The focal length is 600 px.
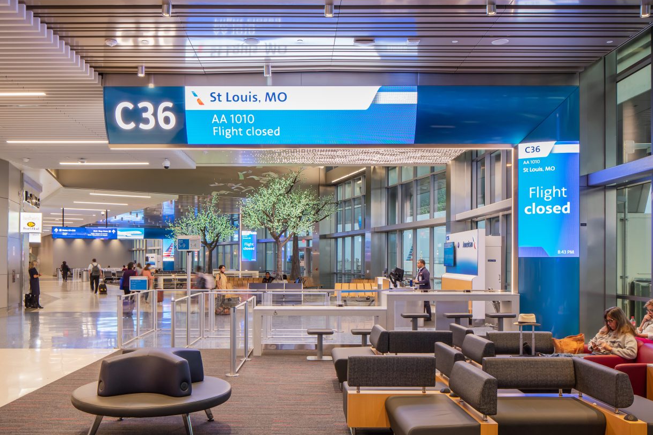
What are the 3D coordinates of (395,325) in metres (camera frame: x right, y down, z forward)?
(1.15, 1.81, 10.18)

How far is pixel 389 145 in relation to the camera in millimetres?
8789

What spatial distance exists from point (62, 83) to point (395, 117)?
4779 millimetres

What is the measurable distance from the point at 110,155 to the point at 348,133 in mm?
7534

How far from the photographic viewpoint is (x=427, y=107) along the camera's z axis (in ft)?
28.6

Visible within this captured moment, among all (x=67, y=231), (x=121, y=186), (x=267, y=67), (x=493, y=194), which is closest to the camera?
(x=267, y=67)

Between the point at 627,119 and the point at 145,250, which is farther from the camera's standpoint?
the point at 145,250

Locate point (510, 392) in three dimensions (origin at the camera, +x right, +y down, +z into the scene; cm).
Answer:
(155, 148, 516)

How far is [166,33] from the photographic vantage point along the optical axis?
23.4ft

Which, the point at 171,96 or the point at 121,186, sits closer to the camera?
the point at 171,96

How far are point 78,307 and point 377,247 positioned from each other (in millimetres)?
10781

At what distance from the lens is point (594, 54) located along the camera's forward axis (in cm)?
822

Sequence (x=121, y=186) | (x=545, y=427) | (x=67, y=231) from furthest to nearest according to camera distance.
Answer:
(x=67, y=231) → (x=121, y=186) → (x=545, y=427)

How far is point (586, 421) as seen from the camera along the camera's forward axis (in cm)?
432

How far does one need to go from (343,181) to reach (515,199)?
1747 cm

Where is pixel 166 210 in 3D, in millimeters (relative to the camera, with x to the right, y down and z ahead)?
(-8106, -354, 30223)

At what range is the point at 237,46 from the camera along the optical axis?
299 inches

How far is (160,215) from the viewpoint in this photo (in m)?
34.4

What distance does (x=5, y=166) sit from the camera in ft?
51.8

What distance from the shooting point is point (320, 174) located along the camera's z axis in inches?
1067

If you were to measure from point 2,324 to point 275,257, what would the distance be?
71.0 feet

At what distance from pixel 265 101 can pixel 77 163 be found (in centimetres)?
830

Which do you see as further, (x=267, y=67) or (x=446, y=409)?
(x=267, y=67)
